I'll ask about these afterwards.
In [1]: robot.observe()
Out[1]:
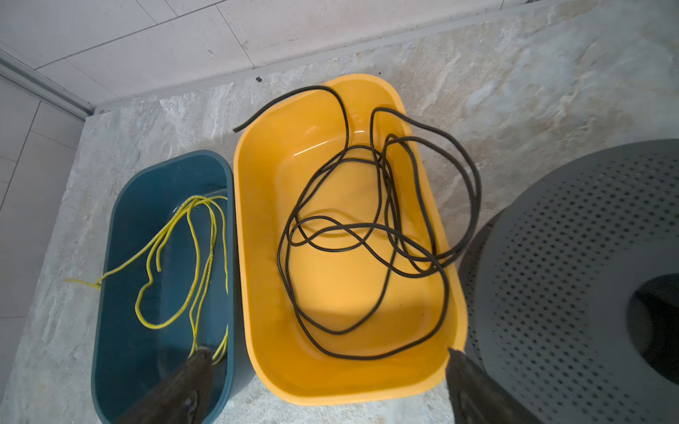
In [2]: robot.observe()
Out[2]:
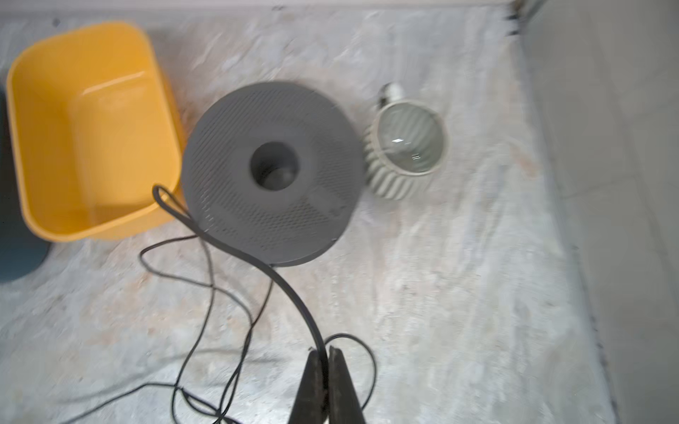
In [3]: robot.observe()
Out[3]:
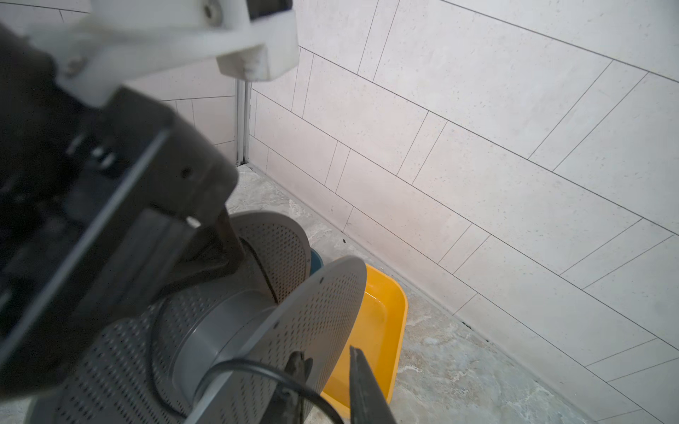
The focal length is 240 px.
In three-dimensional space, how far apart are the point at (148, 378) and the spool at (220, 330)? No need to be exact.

about 40mm

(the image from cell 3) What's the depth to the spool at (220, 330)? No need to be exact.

about 138mm

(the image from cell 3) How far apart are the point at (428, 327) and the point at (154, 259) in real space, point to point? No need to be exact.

about 554mm

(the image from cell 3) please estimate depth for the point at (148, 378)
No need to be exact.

about 126mm

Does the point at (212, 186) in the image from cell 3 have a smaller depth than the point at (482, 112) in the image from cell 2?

yes

